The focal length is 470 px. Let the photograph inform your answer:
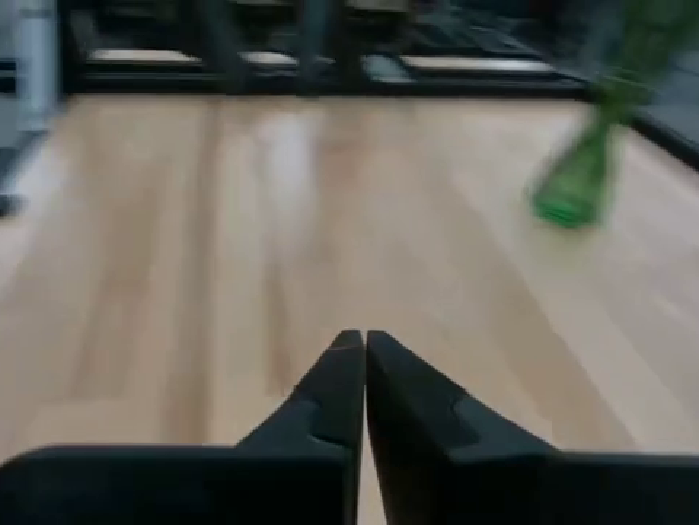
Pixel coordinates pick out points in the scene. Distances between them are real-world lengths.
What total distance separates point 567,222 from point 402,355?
15.83 inches

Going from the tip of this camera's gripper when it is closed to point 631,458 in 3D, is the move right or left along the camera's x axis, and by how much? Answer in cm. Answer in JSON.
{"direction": "right", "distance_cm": 1.8}

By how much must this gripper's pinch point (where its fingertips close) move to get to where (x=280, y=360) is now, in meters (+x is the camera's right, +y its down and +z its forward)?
(-0.047, 0.041, 0.177)

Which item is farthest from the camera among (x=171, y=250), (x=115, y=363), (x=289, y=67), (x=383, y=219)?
(x=289, y=67)

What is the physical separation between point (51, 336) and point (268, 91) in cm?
44.3

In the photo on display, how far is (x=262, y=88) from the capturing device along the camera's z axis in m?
0.617

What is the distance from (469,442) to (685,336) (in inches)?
14.29

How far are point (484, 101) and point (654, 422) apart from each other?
51.1cm

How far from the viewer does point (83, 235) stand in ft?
1.171

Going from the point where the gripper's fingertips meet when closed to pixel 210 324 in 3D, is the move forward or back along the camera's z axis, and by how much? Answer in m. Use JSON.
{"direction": "forward", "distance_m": 0.192}

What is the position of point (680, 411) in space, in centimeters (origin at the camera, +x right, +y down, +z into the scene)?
(19.8, 9.0, 29.3)

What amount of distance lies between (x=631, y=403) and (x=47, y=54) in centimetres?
63.5

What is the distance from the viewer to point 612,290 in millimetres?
376

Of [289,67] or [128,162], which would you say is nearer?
[128,162]

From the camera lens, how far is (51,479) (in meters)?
0.033

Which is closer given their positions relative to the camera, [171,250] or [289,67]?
[171,250]

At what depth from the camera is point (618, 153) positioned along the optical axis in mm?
584

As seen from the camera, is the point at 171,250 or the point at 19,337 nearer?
the point at 19,337

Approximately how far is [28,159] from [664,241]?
60.2 cm

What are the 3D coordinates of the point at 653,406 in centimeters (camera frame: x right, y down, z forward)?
(18.3, 8.7, 29.4)

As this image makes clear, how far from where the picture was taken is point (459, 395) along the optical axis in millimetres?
74

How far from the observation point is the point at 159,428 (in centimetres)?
24.2

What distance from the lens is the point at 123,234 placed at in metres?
0.364

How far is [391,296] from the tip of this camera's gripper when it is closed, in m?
0.235

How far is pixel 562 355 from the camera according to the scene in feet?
1.044

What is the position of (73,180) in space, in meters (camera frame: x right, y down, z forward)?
(-0.255, -0.076, 0.418)

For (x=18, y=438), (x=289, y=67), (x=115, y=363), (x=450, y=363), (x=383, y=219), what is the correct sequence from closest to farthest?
(x=18, y=438) → (x=115, y=363) → (x=450, y=363) → (x=383, y=219) → (x=289, y=67)
